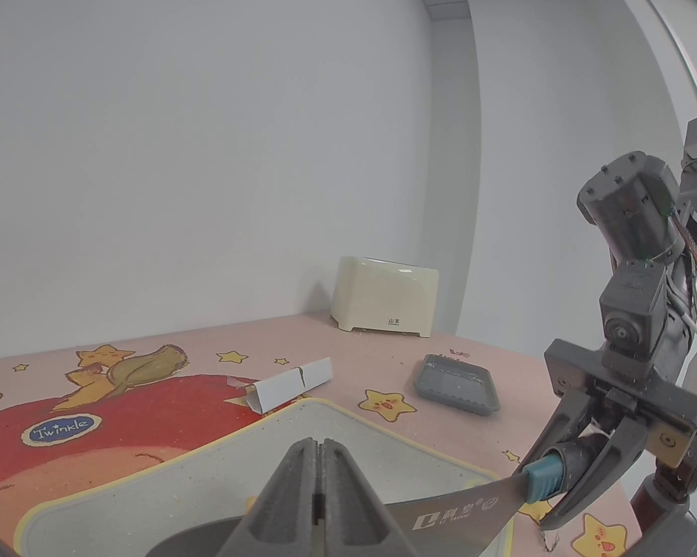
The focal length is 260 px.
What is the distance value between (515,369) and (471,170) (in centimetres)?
97.2

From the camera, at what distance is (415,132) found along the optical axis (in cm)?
108.7

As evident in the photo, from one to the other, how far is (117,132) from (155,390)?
1.088 ft

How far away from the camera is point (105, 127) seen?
0.218 m

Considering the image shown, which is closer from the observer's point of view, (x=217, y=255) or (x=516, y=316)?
(x=217, y=255)

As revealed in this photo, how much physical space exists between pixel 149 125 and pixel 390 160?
0.794 m

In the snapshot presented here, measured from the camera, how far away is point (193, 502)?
9.3cm

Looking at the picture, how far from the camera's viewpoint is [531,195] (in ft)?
3.248

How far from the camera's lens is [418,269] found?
577mm

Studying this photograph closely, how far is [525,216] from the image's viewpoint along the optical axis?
1.015 metres

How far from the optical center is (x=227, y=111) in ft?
1.244

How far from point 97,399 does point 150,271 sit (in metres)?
0.211

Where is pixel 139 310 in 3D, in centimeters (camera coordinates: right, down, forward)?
(-29.9, 3.9, 29.6)

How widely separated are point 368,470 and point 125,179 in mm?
428

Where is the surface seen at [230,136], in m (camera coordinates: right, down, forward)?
(-0.195, -0.256, 0.395)

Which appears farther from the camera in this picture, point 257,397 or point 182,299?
point 182,299

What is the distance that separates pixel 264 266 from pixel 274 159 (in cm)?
22.1

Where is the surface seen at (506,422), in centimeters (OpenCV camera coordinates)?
(19.1, 16.0, 25.0)

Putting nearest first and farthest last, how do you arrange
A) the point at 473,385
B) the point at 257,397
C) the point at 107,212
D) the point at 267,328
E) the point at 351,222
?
the point at 257,397
the point at 107,212
the point at 473,385
the point at 267,328
the point at 351,222

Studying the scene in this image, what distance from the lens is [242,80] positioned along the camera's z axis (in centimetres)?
39.0

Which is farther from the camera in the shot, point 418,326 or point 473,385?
point 418,326

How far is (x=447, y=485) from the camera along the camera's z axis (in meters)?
0.147

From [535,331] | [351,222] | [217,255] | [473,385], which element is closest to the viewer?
[473,385]
